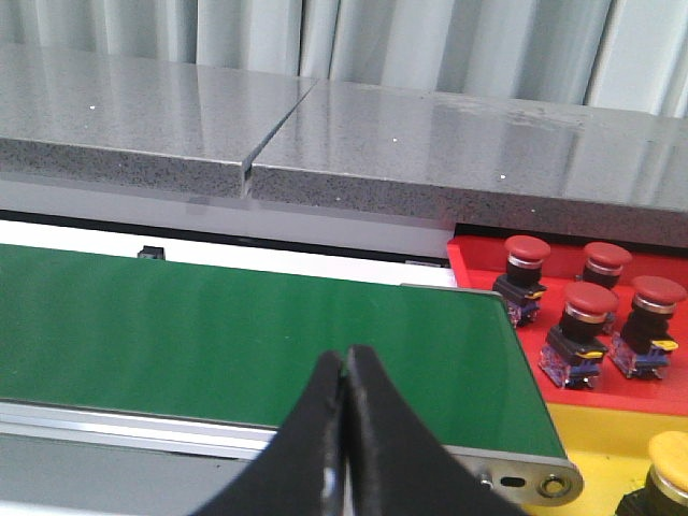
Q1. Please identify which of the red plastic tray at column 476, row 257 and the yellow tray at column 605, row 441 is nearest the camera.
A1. The yellow tray.

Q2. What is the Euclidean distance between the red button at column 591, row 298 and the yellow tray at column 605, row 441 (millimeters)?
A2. About 95 millimeters.

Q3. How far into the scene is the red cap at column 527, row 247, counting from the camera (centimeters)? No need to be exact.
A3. About 45 centimeters.

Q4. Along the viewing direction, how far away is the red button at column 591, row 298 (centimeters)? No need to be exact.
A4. About 38 centimeters.

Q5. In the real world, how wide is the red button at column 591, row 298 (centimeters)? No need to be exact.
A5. About 4 centimeters.

